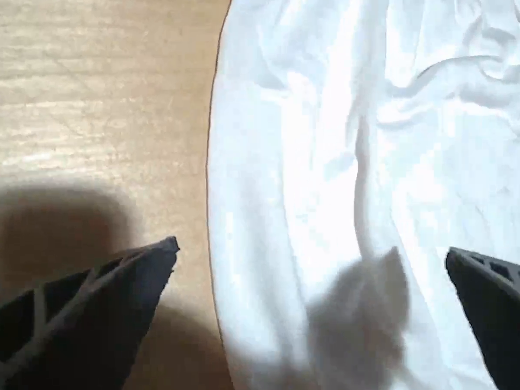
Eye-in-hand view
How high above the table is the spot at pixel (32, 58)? approx. 0.0 cm
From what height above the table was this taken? approx. 12.7 cm
